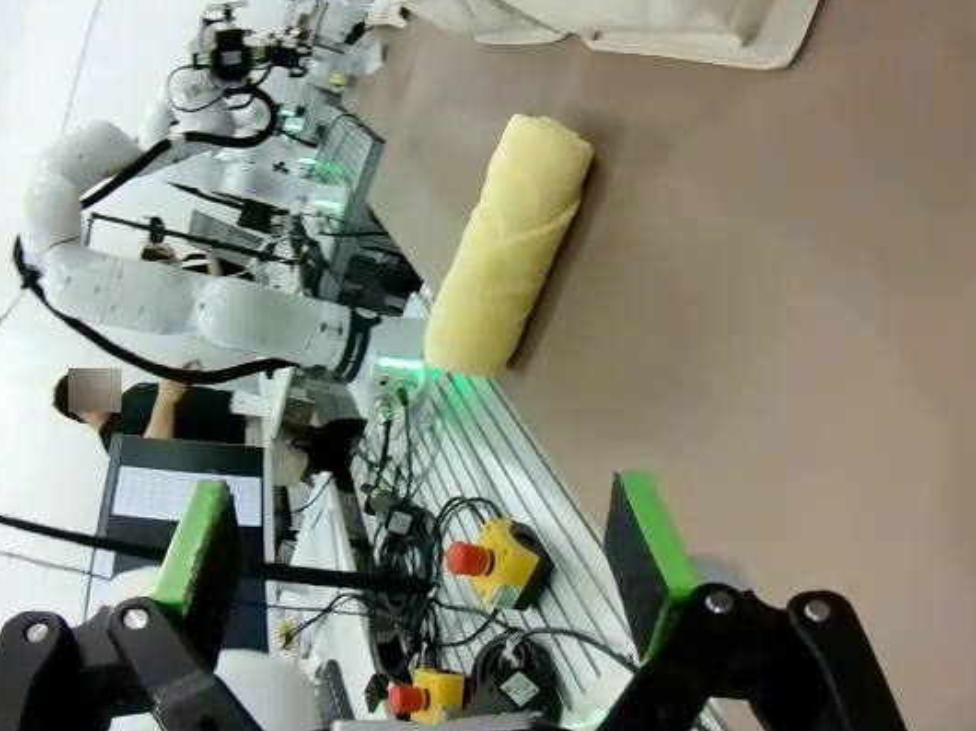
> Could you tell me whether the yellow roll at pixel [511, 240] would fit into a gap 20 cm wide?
Yes
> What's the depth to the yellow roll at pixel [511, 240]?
20.6 in
